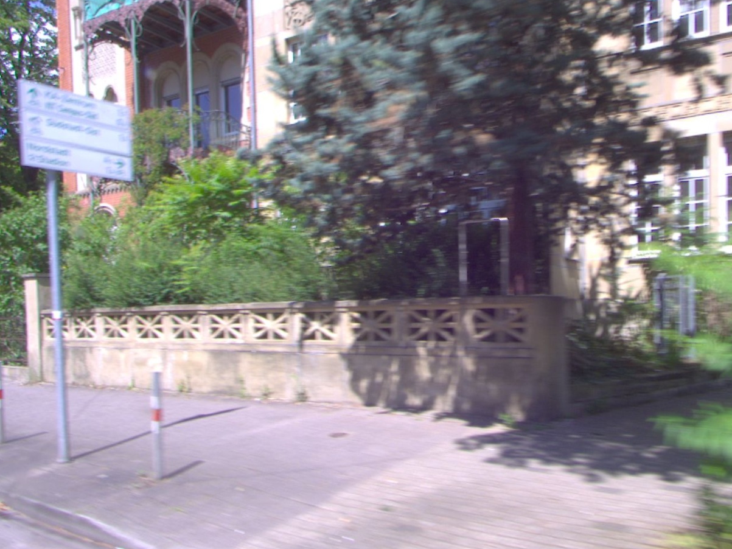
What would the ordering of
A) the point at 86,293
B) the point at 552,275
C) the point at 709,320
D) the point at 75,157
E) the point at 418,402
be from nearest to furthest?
the point at 75,157, the point at 418,402, the point at 709,320, the point at 552,275, the point at 86,293

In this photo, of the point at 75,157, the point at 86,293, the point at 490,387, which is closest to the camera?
the point at 75,157

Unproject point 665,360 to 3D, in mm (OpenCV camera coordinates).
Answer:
(4276, 1166, 8013)

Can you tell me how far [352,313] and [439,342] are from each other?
141 cm

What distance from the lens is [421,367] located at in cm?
750

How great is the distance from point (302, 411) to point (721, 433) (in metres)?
5.03

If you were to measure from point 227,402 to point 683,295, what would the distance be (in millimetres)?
7424

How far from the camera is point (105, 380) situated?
11435mm

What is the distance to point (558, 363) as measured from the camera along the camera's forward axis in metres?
6.53

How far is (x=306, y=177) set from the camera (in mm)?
6894

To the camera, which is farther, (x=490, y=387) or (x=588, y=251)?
(x=588, y=251)

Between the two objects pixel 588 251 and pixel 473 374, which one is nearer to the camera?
pixel 473 374

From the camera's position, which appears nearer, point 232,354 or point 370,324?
point 370,324

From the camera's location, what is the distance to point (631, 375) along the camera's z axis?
23.9 feet

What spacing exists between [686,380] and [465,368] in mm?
3282

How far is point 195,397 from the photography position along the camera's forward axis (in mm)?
9518

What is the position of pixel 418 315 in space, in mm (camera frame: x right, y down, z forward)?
(674, 505, 7604)

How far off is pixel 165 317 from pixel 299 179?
4753mm

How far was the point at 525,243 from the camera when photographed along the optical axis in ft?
25.3

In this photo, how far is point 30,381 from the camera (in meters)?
12.5

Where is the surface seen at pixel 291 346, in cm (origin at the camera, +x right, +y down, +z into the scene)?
(-105, 100, 881)

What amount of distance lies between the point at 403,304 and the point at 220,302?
3494 mm

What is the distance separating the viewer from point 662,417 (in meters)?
6.41
